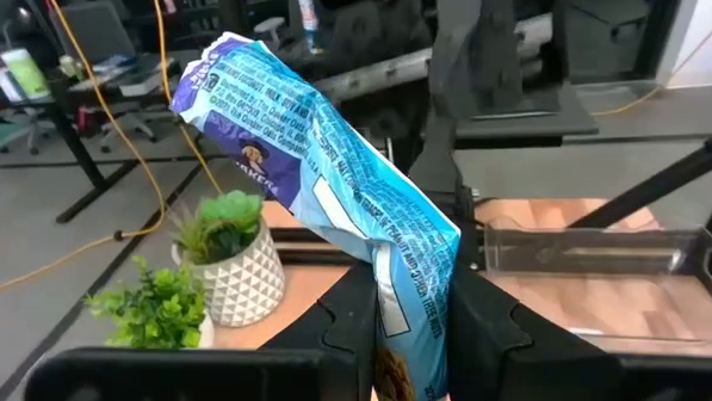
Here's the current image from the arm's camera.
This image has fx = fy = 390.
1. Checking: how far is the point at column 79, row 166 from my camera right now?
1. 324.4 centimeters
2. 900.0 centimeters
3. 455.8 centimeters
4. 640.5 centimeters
1
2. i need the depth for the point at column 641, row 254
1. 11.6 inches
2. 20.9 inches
2
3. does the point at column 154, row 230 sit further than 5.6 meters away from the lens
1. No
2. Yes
1
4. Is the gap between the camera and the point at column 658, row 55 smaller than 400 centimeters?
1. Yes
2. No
1
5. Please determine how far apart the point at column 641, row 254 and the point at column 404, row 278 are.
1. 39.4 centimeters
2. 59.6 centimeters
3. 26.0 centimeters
2
